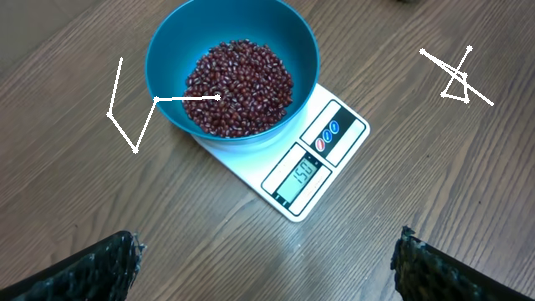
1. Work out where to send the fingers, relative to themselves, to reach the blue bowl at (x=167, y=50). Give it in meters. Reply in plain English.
0.106 metres to the left, 0.043 metres up and 0.230 metres forward, gripper frame.
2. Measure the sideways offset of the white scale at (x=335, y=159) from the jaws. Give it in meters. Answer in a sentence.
That's 0.078 metres to the right.
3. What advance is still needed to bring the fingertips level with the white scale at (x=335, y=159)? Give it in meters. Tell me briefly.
0.212 metres forward.
